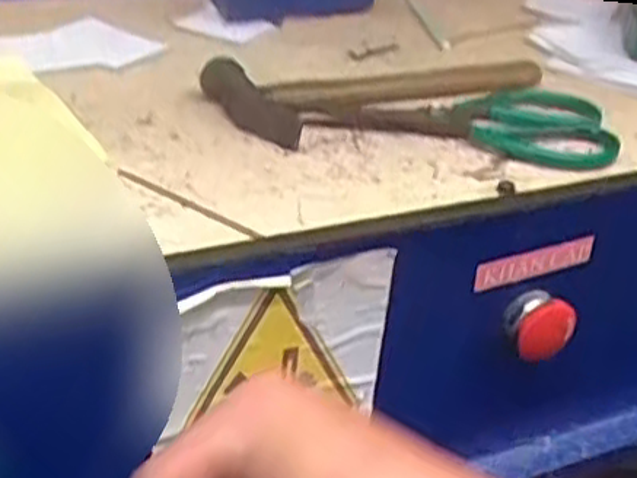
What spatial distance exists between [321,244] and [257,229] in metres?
0.052

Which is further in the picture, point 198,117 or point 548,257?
point 198,117

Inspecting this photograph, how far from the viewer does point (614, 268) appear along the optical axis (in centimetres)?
53.4

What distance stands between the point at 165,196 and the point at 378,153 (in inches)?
4.97

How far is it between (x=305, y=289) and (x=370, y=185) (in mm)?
98

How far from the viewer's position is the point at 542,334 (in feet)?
1.617

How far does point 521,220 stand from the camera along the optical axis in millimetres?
435

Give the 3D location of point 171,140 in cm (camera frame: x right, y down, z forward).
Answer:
(-8.7, -5.8, 53.3)

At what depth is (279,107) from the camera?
528 mm

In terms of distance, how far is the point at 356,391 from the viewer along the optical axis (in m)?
0.485

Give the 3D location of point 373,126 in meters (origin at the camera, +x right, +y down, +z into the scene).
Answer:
(0.032, -0.066, 0.523)

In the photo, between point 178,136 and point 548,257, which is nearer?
point 548,257

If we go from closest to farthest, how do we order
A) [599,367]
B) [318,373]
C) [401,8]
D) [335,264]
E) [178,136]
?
[335,264] < [318,373] < [178,136] < [599,367] < [401,8]

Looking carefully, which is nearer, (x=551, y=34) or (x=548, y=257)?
(x=548, y=257)

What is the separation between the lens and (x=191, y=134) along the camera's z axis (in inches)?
21.31

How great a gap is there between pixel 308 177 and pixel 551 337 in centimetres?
16.3

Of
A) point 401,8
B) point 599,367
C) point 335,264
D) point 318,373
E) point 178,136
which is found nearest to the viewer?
point 335,264

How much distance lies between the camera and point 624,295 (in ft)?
1.837

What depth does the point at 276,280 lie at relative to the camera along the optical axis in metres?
0.419

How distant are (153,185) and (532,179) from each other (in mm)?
211

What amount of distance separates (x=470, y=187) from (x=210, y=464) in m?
0.259

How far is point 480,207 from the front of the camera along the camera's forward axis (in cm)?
42.4

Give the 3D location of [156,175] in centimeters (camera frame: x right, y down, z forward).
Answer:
(-8.9, -3.5, 49.6)
